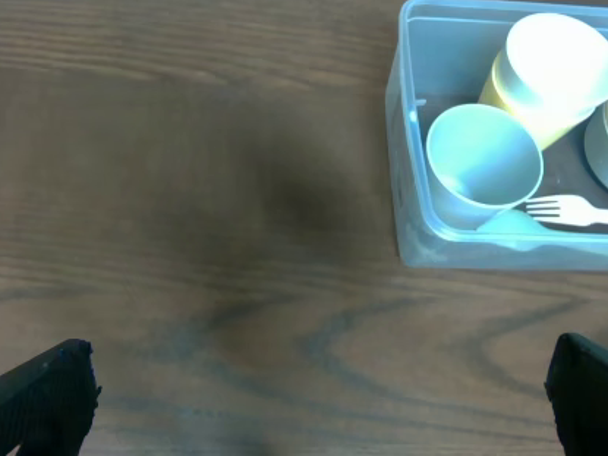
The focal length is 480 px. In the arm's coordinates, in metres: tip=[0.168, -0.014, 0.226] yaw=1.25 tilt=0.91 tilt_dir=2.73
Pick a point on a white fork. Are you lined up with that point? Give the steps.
White fork: pixel (567, 208)
Spot straight below the gripper: (268, 404)
Offset right in the picture ≈ 0.229 m
Offset up in the picture ≈ 0.142 m
Picture right, in the arm's axes = (cos(yaw), sin(yaw)) = (cos(1.25), sin(1.25)) = (0.315, 0.949)
Picture up, in the arm's axes = (-sin(yaw), cos(yaw)) = (-0.949, 0.315)
Move = offset right × picture right + offset up × picture up = 0.229 × (0.315, 0.949) + 0.142 × (-0.949, 0.315) = (-0.063, 0.262) m
Target = tip + move = (0.168, -0.014) + (-0.063, 0.262) = (0.105, 0.248) m
Length of the move = √((-0.063)² + 0.262²) = 0.269 m
Lined up (within 0.02 m)? 0.269 ≥ 0.02, so no
